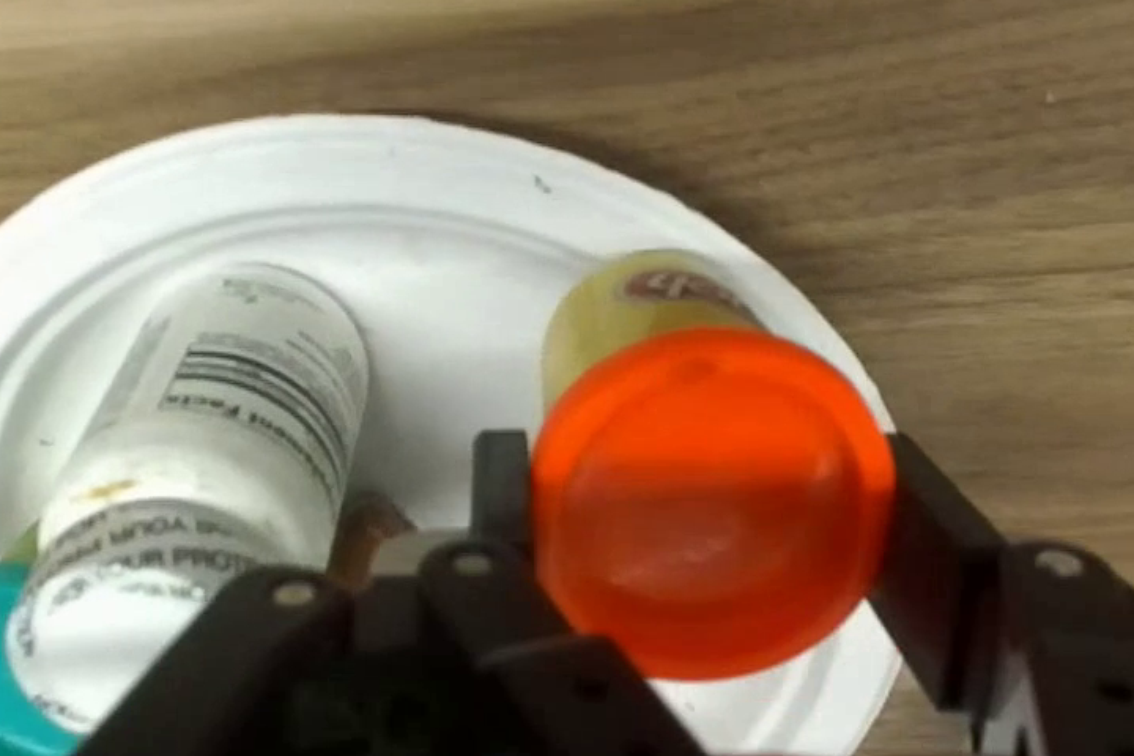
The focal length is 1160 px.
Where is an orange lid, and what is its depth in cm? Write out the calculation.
Pixel: (714, 457)
Opposite edges: (714, 329), (714, 678)
Apparent size = 678 - 329 = 349 px
Physical size ≈ 4.9 cm
Distance = focal length * physical size / apparent size = 1160 * 4.9 / 349 = 16.3 cm
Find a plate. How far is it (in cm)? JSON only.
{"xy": [449, 221], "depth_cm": 20.3}
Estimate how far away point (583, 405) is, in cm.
15.1
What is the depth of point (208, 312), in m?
0.212
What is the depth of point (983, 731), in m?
0.126
